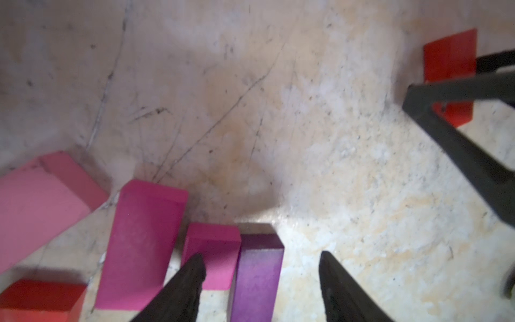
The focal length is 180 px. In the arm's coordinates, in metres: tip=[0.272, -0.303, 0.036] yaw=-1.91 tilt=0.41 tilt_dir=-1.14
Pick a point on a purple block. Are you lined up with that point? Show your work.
Purple block: at (256, 278)
Going straight down, the gripper lands at: (252, 244)
Offset right in the image ≈ 0.001 m
Offset up in the image ≈ -0.022 m
Image right, in the arm's axes = (cos(yaw), sin(yaw)) = (cos(-1.91), sin(-1.91)) = (-0.333, -0.943)
Image up, in the arm's axes = (-sin(yaw), cos(yaw)) = (0.943, -0.333)
Move = offset right × image right + offset up × image up = 0.001 × (-0.333, -0.943) + (-0.022) × (0.943, -0.333) = (-0.021, 0.006) m
Target = tip + move = (0.272, -0.303) + (-0.021, 0.006) = (0.251, -0.297) m
Distance to move = √((-0.021)² + 0.006²) = 0.022 m
Lined up (within 0.02 m)? 0.022 ≥ 0.02, so no
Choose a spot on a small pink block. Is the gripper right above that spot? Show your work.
Small pink block: at (214, 251)
Going straight down, the gripper lands at: (252, 244)
Offset right in the image ≈ -0.022 m
Offset up in the image ≈ 0.003 m
Image right, in the arm's axes = (cos(yaw), sin(yaw)) = (cos(-1.91), sin(-1.91)) = (-0.333, -0.943)
Image up, in the arm's axes = (-sin(yaw), cos(yaw)) = (0.943, -0.333)
Move = offset right × image right + offset up × image up = -0.022 × (-0.333, -0.943) + 0.003 × (0.943, -0.333) = (0.010, 0.020) m
Target = tip + move = (0.272, -0.303) + (0.010, 0.020) = (0.282, -0.283) m
Distance to move = √(0.010² + 0.020²) = 0.022 m
Lined up (within 0.02 m)? 0.022 ≥ 0.02, so no
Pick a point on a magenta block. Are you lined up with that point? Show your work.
Magenta block: at (139, 245)
Going straight down, the gripper lands at: (252, 244)
Offset right in the image ≈ -0.058 m
Offset up in the image ≈ 0.014 m
Image right, in the arm's axes = (cos(yaw), sin(yaw)) = (cos(-1.91), sin(-1.91)) = (-0.333, -0.943)
Image up, in the arm's axes = (-sin(yaw), cos(yaw)) = (0.943, -0.333)
Move = offset right × image right + offset up × image up = -0.058 × (-0.333, -0.943) + 0.014 × (0.943, -0.333) = (0.033, 0.050) m
Target = tip + move = (0.272, -0.303) + (0.033, 0.050) = (0.305, -0.253) m
Distance to move = √(0.033² + 0.050²) = 0.060 m
Lined up (within 0.02 m)? 0.060 ≥ 0.02, so no
